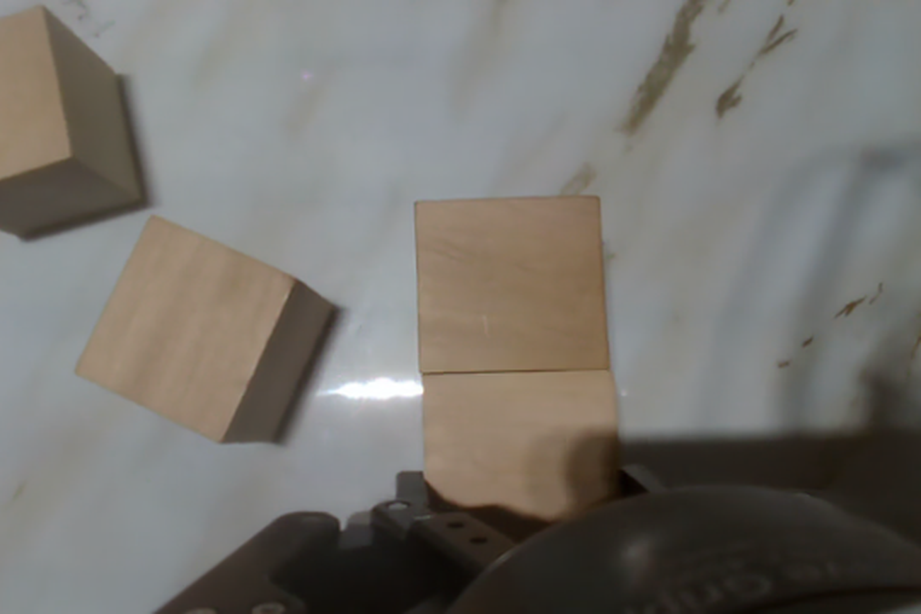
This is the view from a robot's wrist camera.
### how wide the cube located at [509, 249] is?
About 48 mm.

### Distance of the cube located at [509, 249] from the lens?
About 207 mm.

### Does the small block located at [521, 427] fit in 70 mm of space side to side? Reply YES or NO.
YES.

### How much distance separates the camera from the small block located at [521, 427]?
About 200 mm.

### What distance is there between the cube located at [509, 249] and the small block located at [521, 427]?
About 47 mm.

